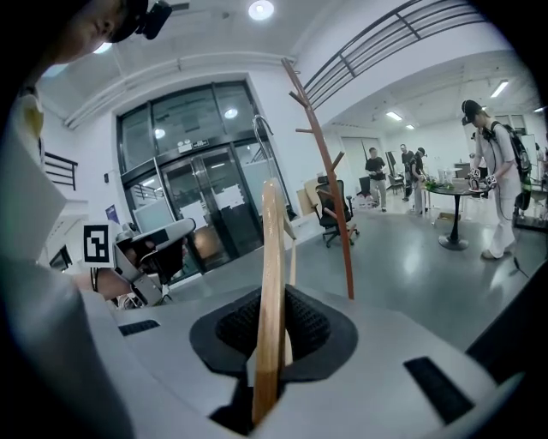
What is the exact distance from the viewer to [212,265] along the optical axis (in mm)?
2824

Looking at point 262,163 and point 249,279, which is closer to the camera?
point 249,279

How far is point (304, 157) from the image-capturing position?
3203 millimetres

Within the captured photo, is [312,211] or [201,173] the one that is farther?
[312,211]

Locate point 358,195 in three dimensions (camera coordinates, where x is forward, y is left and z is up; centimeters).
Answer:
(409.4, -284.1, 87.9)

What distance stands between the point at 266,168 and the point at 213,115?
196.2 cm

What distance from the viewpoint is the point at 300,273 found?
1814 mm

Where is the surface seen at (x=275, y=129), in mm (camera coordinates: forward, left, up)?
(2832, 53, 2254)

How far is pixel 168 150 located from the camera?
222.3 centimetres

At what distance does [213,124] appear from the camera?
2.562 meters

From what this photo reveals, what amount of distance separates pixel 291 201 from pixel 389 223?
2.324m

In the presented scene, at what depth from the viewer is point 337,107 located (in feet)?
7.497

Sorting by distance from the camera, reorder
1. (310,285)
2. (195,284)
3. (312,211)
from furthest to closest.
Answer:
(312,211) → (195,284) → (310,285)

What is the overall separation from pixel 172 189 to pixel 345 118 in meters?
4.508

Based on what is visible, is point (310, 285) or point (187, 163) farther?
point (187, 163)

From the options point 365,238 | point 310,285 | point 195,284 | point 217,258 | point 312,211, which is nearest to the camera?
point 310,285

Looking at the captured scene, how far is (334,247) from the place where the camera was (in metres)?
2.127

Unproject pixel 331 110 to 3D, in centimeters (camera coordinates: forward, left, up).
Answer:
(244.2, -131.1, 265.1)

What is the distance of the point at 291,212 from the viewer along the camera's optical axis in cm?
283.4

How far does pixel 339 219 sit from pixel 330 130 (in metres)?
4.134

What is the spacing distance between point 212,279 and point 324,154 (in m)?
2.864

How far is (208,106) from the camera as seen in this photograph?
2.443 metres

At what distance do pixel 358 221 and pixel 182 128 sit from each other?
4696mm
